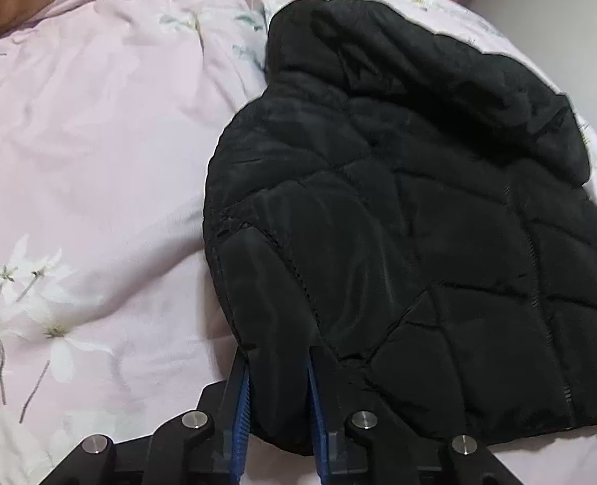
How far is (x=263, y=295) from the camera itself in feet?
0.405

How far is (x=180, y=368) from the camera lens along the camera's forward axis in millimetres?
151

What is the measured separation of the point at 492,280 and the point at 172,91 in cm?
33.2

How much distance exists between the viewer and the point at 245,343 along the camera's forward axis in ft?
0.364

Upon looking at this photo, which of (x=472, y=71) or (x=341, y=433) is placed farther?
(x=472, y=71)

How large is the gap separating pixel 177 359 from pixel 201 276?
0.051 m

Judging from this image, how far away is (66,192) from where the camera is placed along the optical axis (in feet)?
0.647

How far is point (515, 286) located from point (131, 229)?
269mm

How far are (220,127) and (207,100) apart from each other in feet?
0.149

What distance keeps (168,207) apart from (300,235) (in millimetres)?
101

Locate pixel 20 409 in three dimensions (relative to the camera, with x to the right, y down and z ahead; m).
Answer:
(-0.136, 0.078, 0.102)

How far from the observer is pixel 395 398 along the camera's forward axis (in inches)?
5.70

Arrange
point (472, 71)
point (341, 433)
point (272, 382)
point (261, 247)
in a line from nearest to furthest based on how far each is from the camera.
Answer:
1. point (341, 433)
2. point (272, 382)
3. point (261, 247)
4. point (472, 71)

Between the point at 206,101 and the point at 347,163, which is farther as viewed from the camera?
the point at 206,101

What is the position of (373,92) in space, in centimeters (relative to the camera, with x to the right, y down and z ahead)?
(7.4, -14.8, 29.5)

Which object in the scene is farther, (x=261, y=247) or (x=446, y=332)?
(x=446, y=332)

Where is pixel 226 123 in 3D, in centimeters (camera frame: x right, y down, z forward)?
(-6.2, -10.7, 27.6)

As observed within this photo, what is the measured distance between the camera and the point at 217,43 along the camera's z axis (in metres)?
0.338

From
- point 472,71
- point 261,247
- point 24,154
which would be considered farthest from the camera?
point 472,71

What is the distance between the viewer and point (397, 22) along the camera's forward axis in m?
0.300

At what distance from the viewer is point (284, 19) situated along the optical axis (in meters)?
0.326

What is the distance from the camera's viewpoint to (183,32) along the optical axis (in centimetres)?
35.7

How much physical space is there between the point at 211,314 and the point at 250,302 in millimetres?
64
